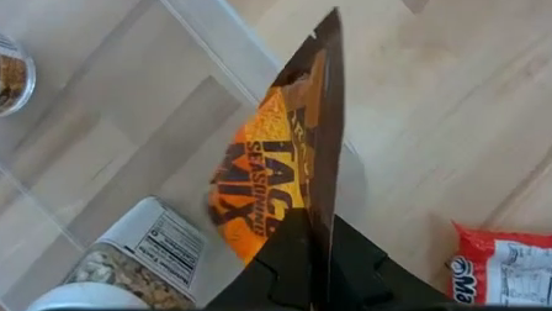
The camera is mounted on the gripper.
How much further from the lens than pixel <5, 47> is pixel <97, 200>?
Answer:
Approx. 3.4 cm
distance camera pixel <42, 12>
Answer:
Approx. 19.3 cm
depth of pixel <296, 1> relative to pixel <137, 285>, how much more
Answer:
Approx. 8.1 cm
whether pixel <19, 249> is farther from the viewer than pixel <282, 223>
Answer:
Yes
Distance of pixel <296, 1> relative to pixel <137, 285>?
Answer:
Approx. 15.2 cm
